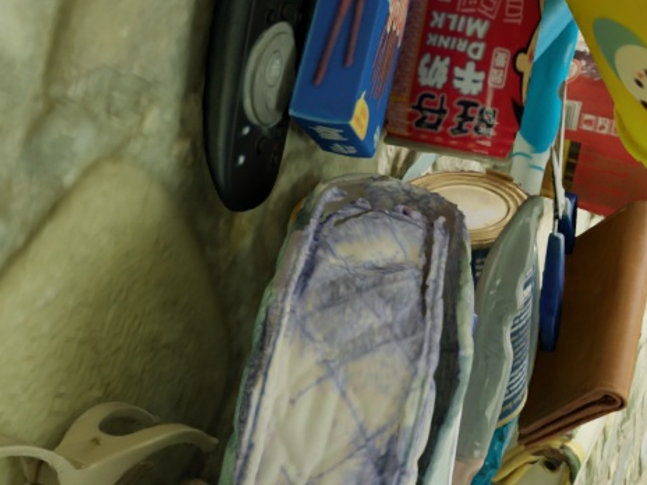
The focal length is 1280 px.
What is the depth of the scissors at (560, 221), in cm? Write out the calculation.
Edge pixels: (564, 120), (552, 350)
Actual span across the view ≈ 13.0 cm
Span in pixels = sqrt((564 - 552)^2 + (350 - 120)^2) = 230 px
Depth = focal length * actual span / span in pixels = 1280 * 13.0 / 230 = 72.3 cm
